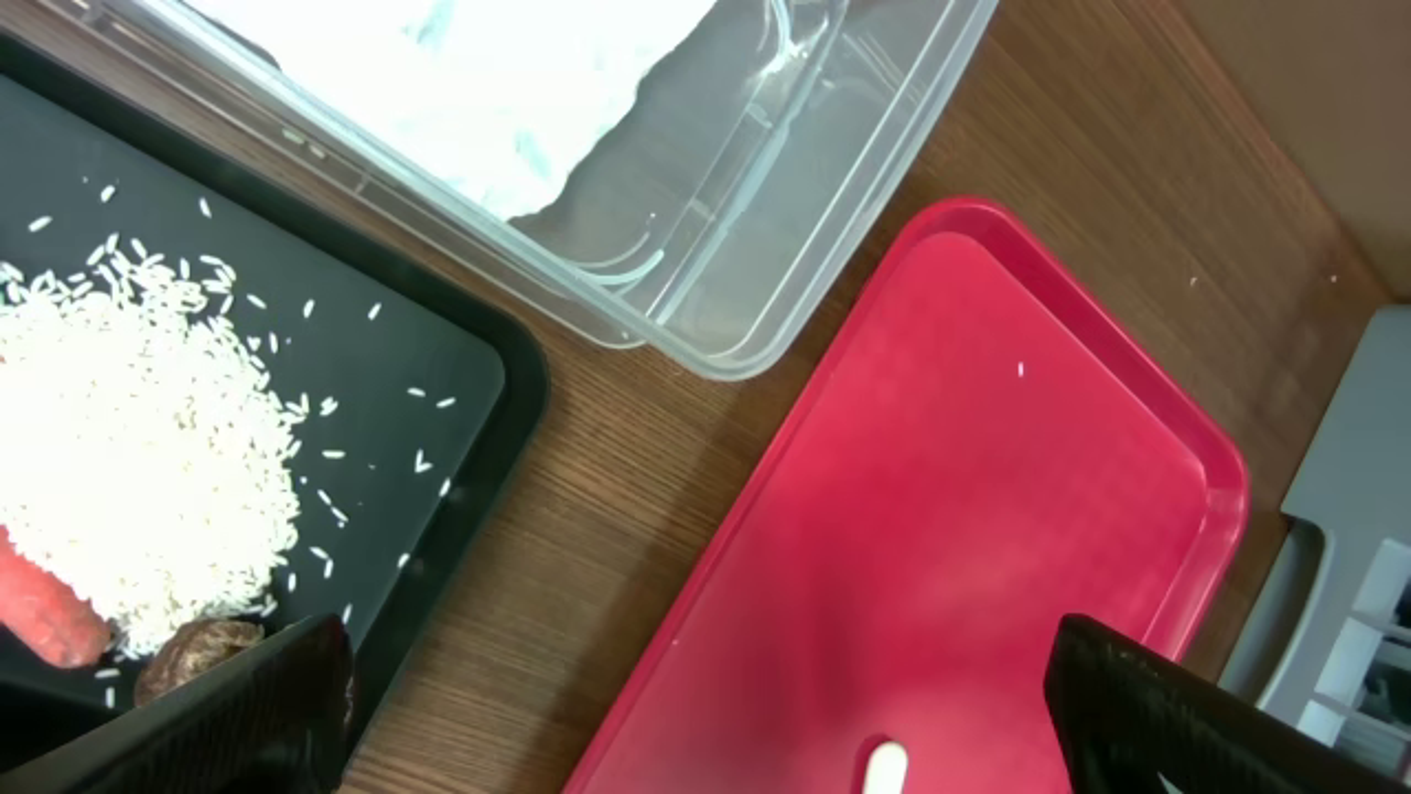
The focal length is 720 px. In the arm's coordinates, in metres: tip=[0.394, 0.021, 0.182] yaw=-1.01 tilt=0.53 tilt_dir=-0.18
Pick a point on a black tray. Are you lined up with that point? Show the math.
Black tray: pixel (444, 345)
Where the gripper would land: (522, 453)
Error right in the image: about -0.027 m
Error up in the image: about 0.040 m
Image right, in the arm's axes = (cos(yaw), sin(yaw)) = (cos(-1.01), sin(-1.01)) = (0.532, -0.847)
Image up, in the arm's axes = (-sin(yaw), cos(yaw)) = (0.847, 0.532)
Move = error right * image right + error up * image up = -0.027 * (0.532, -0.847) + 0.040 * (0.847, 0.532) = (0.020, 0.044) m
Target = tip + move = (0.394, 0.021) + (0.020, 0.044) = (0.414, 0.065) m
Length of the move = sqrt(0.020^2 + 0.044^2) = 0.048 m
Lined up (within 0.02 m)? 0.048 >= 0.02, so no
